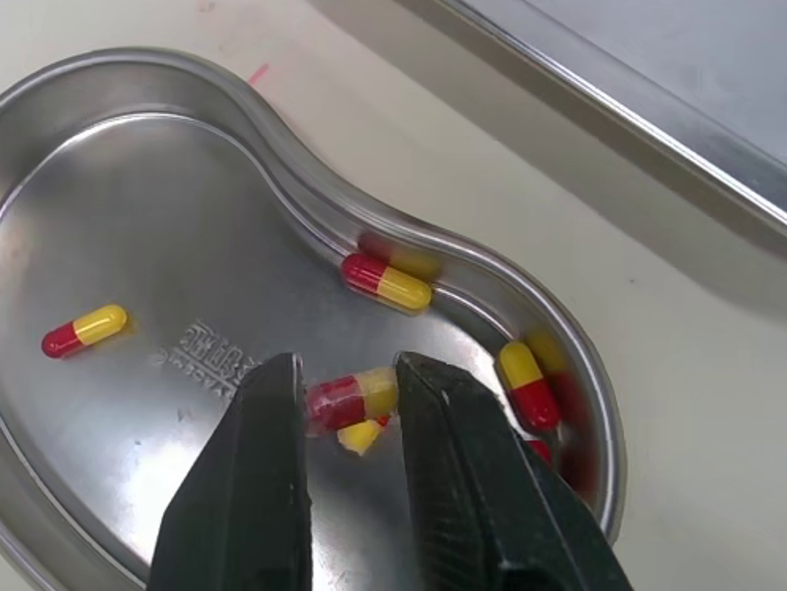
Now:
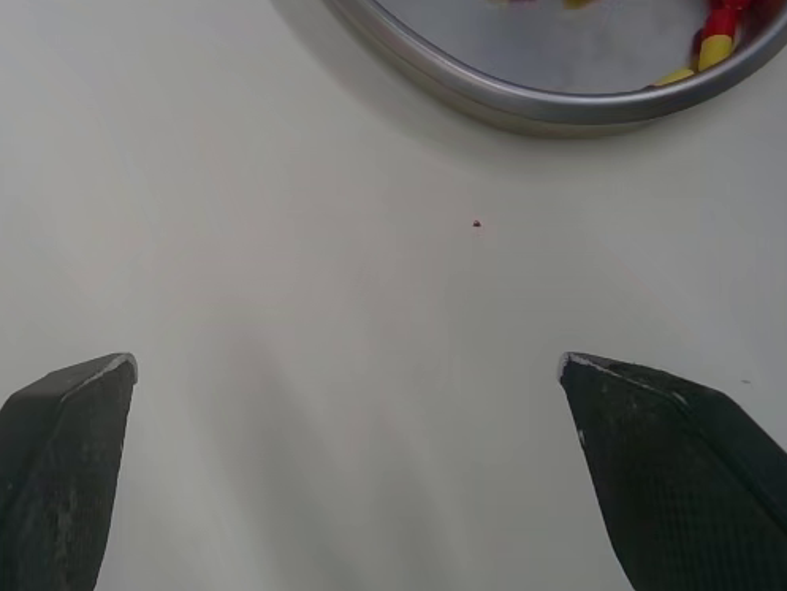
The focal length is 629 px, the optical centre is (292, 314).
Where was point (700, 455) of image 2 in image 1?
on the gripper
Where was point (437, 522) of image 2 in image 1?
out of view
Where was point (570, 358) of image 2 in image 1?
on the gripper
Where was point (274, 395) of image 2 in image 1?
out of view
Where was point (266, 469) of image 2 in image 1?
out of view
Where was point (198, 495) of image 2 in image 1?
out of view
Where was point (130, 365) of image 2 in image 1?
on the gripper
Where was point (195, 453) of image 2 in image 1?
out of view
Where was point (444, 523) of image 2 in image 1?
out of view
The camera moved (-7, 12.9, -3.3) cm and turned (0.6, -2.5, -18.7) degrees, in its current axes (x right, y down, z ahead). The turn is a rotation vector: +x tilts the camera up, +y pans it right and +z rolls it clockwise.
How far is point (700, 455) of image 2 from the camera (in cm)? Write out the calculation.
Match in image 1: it moves with the camera, so can't triangulate
Depth ≈ 6.8 cm
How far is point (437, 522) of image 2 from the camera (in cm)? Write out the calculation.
Match in image 1: out of view, so can't triangulate
Depth ≈ 15.3 cm
